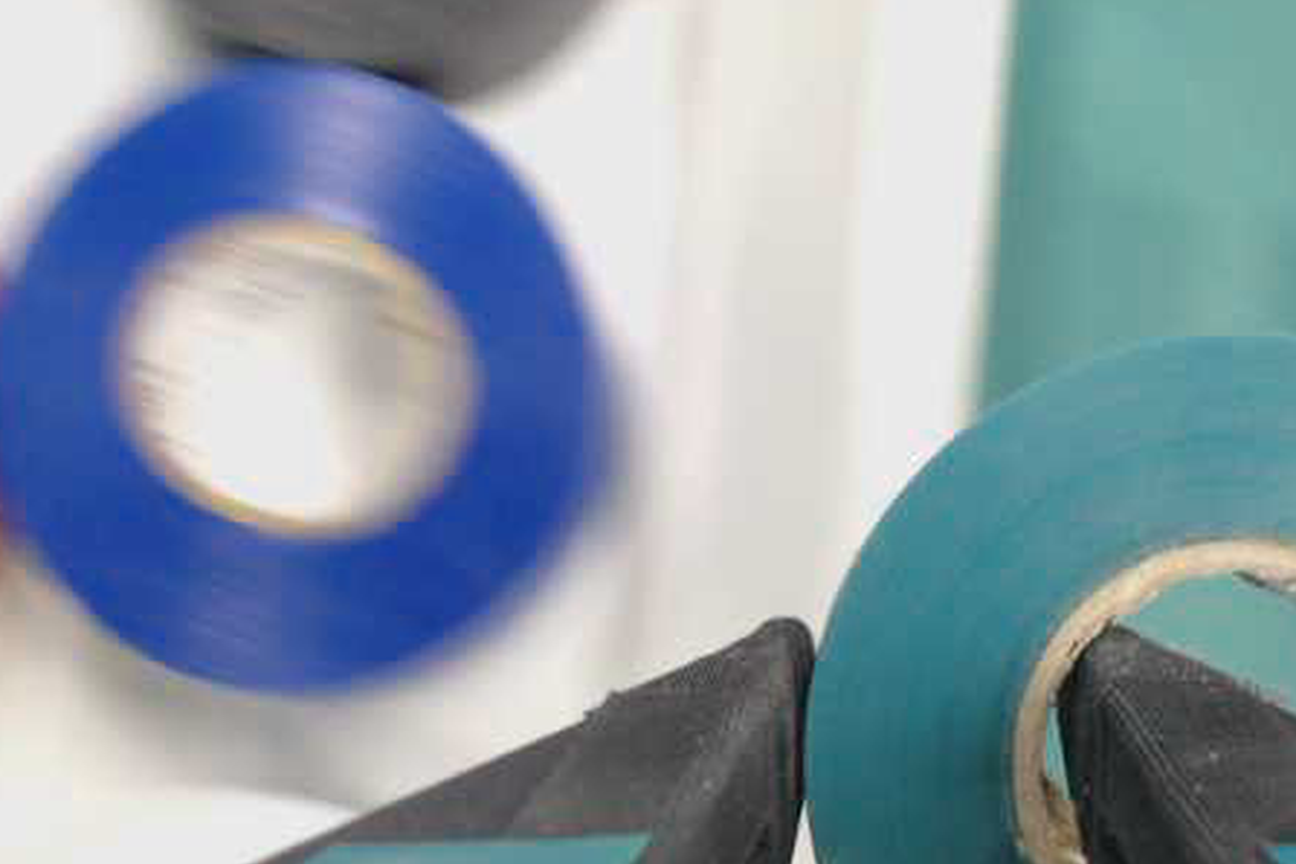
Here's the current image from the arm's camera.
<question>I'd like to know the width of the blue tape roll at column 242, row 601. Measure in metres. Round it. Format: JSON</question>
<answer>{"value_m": 0.07}</answer>
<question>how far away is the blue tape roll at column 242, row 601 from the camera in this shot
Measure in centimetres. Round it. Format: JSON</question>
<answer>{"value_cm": 22}</answer>
